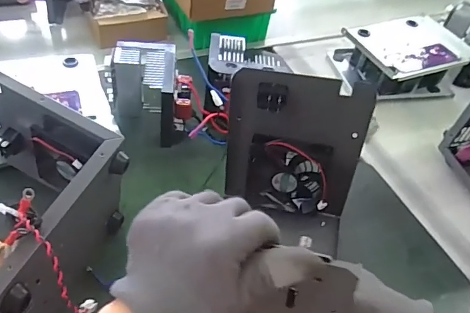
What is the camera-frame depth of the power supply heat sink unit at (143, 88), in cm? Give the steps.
Edge pixels: (163, 43), (162, 147)
Real size across the view ≈ 15.8 cm
Apparent size = √((163 − 162)² + (147 − 43)²) = 104 px
Focal length ≈ 420 px
Depth = focal length × real size / apparent size = 420 × 15.8 / 104 = 63.8 cm
